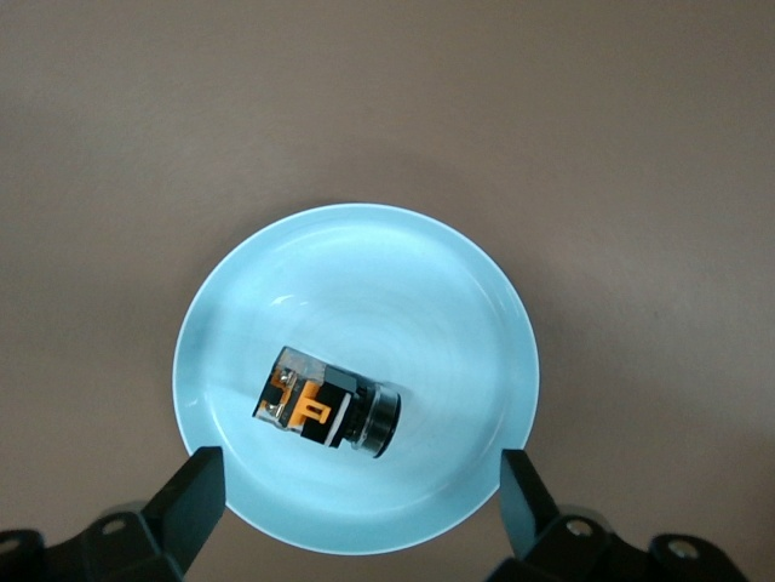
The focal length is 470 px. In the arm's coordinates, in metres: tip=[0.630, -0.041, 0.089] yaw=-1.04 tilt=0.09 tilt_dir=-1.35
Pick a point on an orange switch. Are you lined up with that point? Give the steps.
Orange switch: pixel (326, 412)
Spot straight below the gripper: (359, 412)
Gap right in the picture ≈ -0.015 m
Gap up in the picture ≈ 0.001 m
Picture right, in the arm's axes = (cos(yaw), sin(yaw)) = (cos(-1.04), sin(-1.04)) = (0.506, -0.862)
Picture up, in the arm's axes = (-sin(yaw), cos(yaw)) = (0.862, 0.506)
Move = gap right × picture right + gap up × picture up = -0.015 × (0.506, -0.862) + 0.001 × (0.862, 0.506) = (-0.007, 0.013) m
Goal = tip + move = (0.630, -0.041) + (-0.007, 0.013) = (0.623, -0.028) m
Distance to move = √((-0.007)² + 0.013²) = 0.015 m
Lined up (within 0.02 m)? 0.015 < 0.02, so yes
